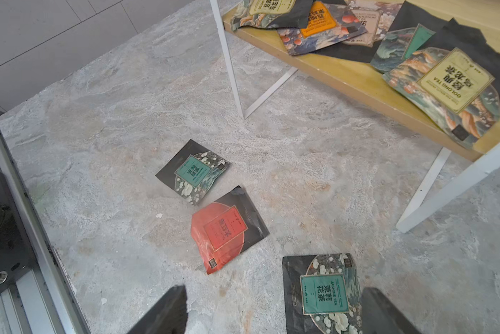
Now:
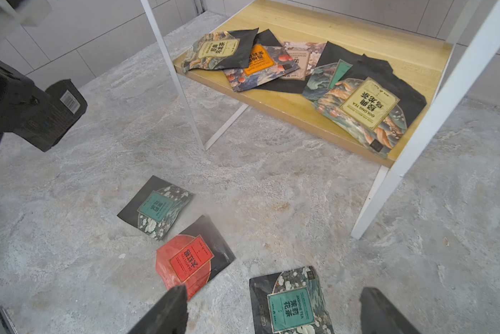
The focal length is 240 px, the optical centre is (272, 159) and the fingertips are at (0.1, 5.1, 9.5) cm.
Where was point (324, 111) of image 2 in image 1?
[397, 85]
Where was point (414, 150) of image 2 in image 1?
out of view
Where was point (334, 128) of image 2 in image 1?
[407, 106]
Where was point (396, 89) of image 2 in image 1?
[490, 65]
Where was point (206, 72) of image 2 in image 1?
[258, 31]
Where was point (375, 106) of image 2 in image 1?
[462, 85]
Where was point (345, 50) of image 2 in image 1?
[426, 13]
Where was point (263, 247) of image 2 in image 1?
[299, 226]
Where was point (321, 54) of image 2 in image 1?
[396, 17]
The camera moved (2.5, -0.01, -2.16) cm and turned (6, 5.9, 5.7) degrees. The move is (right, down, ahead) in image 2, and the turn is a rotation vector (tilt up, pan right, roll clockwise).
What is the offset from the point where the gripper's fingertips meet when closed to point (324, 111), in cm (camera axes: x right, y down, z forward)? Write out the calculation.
In image 1: (397, 85)
Lens distortion: small
With the camera's turn undone = (397, 85) rotated by (-6, -5.9, -5.7) degrees = (358, 104)
Shift in x = 358 − 324 = 34 px
Pixels from centre = 358 − 272 = 86 px
Depth = (focal length × move right − pixels from centre × move ahead) / shift = (240 × 2.5 − 86 × (-2.16)) / 34 = (600 − (-185.76)) / 34 = 785.76 / 34 = 23.1 cm
Right of the camera ≈ 5.0 cm
Down from the camera ≈ -4.3 cm
From the fingertips = (right, down, depth) − fingertips = (5.0, -4.3, 23.1) − (0.1, 5.1, 9.5) = (4.9, -9.4, 13.6) cm
Would the fingertips close on that exact spot? no
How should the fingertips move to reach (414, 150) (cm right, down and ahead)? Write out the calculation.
In image 1: out of view, so can't triangulate
Estimated depth ≈ 18.3 cm
Right of the camera = (x − centre x) × depth / focal length = (414 − 272) × 18.3 / 240 = 10.8 cm
Down from the camera = (y − centre y) × depth / focal length = (150 − 159) × 18.3 / 240 = -0.7 cm
From the fingertips = (right, down, depth) − fingertips = (10.8, -0.7, 18.3) − (0.1, 5.1, 9.5) = (10.7, -5.8, 8.8) cm
Would the fingertips close on that exact spot? no
